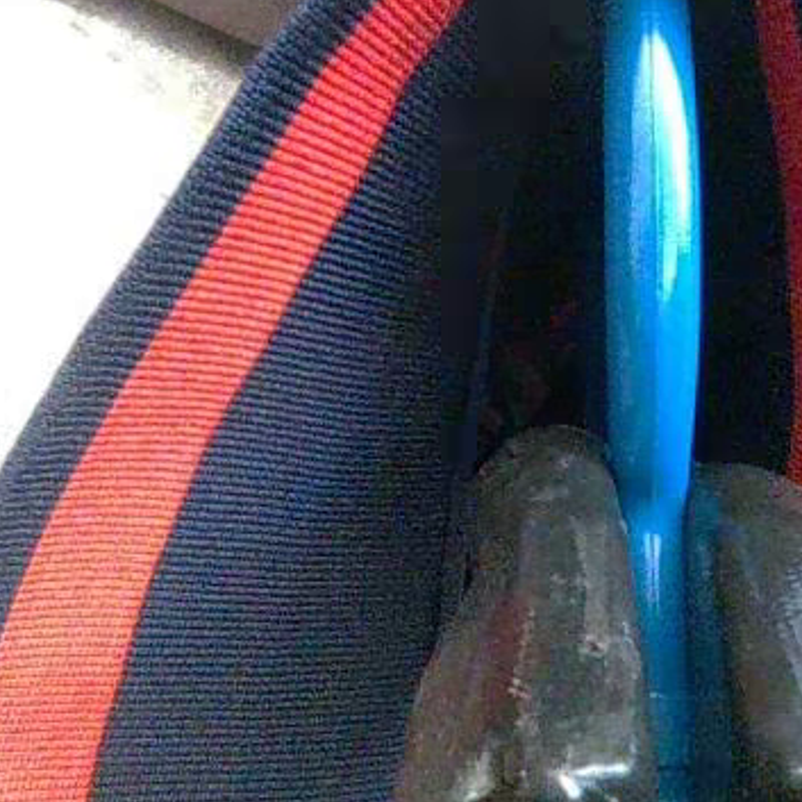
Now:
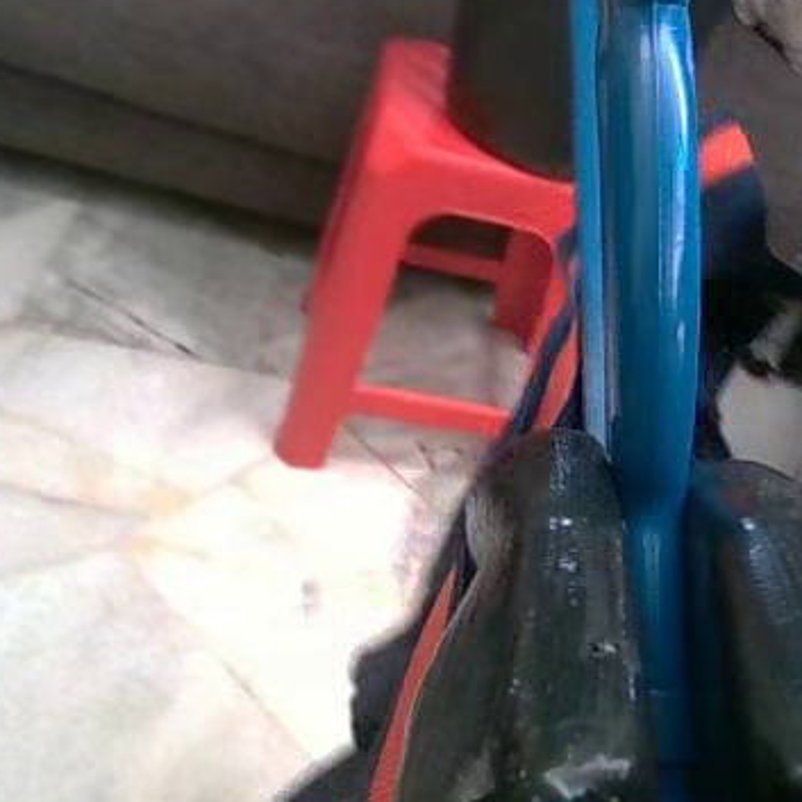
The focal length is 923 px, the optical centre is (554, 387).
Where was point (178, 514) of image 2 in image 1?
hidden
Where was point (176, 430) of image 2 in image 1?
hidden
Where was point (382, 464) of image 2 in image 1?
hidden
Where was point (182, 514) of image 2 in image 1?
hidden
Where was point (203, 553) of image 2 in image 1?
hidden
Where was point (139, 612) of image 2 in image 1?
hidden
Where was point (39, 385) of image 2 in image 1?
out of view
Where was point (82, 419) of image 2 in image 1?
[35, 262]
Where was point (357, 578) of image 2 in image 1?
hidden
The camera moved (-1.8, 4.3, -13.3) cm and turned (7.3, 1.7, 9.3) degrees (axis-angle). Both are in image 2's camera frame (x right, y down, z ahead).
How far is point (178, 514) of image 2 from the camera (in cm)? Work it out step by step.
Same point in image 1: hidden, so can't triangulate
Depth by eye: about 100.3 cm
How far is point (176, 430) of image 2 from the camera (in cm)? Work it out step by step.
Same point in image 1: hidden, so can't triangulate
Depth by eye: about 107.7 cm
